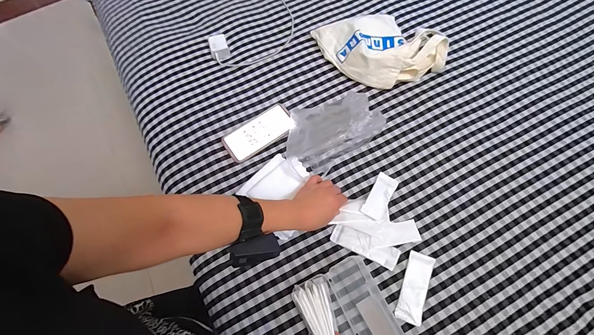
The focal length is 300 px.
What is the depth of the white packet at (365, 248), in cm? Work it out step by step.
Edge pixels: (333, 230), (397, 261)
True size across the view ≈ 13.8 cm
Size in the image = √((397 − 333)² + (261 − 230)²) = 71 px
Distance = focal length × true size / size in the image = 300 × 13.8 / 71 = 58.3 cm
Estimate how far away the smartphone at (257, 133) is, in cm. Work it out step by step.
Edge pixels: (228, 151), (289, 114)
True size across the view ≈ 16.7 cm
Size in the image = √((289 − 228)² + (151 − 114)²) = 71 px
Distance = focal length × true size / size in the image = 300 × 16.7 / 71 = 70.6 cm
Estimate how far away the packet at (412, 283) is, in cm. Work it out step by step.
Edge pixels: (424, 255), (406, 322)
True size across the view ≈ 12.5 cm
Size in the image = √((424 − 406)² + (322 − 255)²) = 69 px
Distance = focal length × true size / size in the image = 300 × 12.5 / 69 = 54.3 cm
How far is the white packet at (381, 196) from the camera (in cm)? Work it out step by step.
Edge pixels: (391, 177), (370, 217)
True size across the view ≈ 9.2 cm
Size in the image = √((391 − 370)² + (217 − 177)²) = 45 px
Distance = focal length × true size / size in the image = 300 × 9.2 / 45 = 61.3 cm
